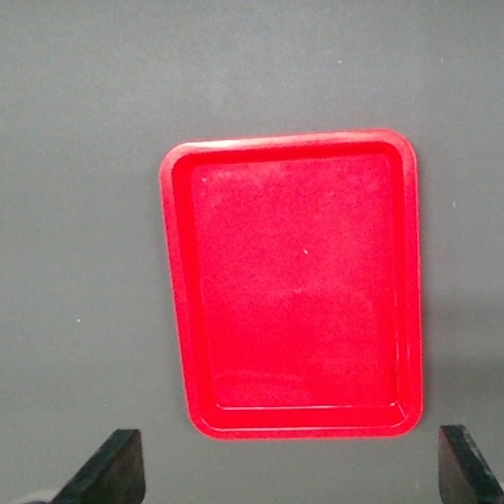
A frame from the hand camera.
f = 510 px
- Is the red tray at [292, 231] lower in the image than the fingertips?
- No.
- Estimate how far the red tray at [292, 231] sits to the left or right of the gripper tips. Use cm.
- The arm's lateral step to align the jaws with the red tray at [292, 231] is 2.6 centimeters left.
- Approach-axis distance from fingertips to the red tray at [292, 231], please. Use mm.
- Looking down the gripper's axis, the fingertips are behind the red tray at [292, 231] by 401 millimeters.
